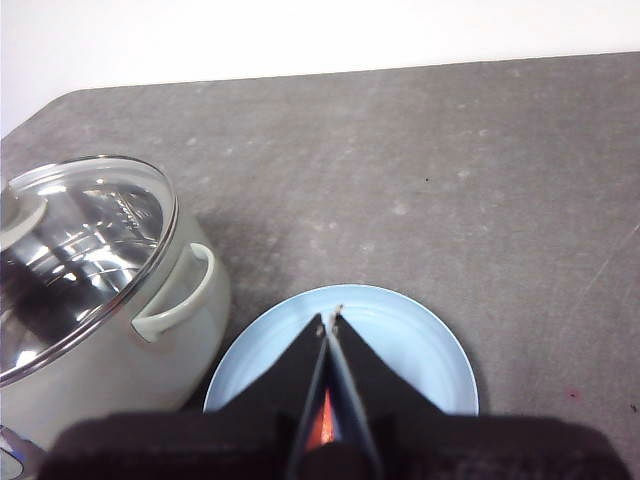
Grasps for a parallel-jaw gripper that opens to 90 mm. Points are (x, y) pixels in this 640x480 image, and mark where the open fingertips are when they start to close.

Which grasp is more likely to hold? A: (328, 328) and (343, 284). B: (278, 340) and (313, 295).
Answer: A

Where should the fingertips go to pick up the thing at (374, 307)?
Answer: [[317, 336], [335, 280]]

